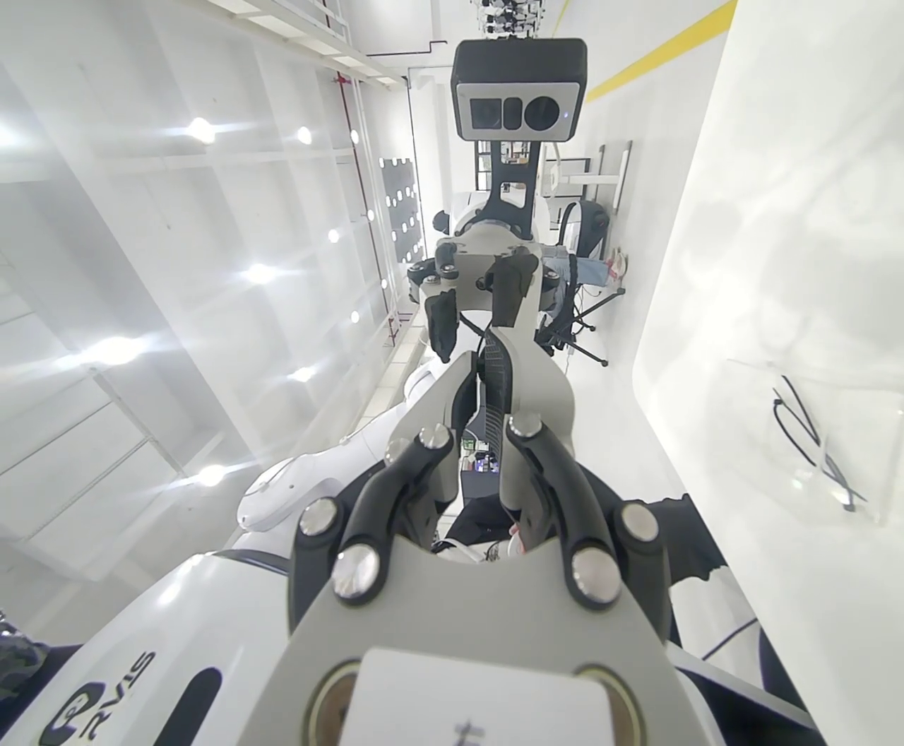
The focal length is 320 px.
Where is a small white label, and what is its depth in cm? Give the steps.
Location: (409, 698)
Endpoints: (352, 697), (607, 697)
Apparent size = 607 − 352 = 255 px
Real size ≈ 3.6 cm
Depth = focal length × real size ÷ apparent size = 320 × 3.6 ÷ 255 = 4.5 cm
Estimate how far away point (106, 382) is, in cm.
298.7
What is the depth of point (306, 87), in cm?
489.2
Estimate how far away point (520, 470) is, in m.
0.086
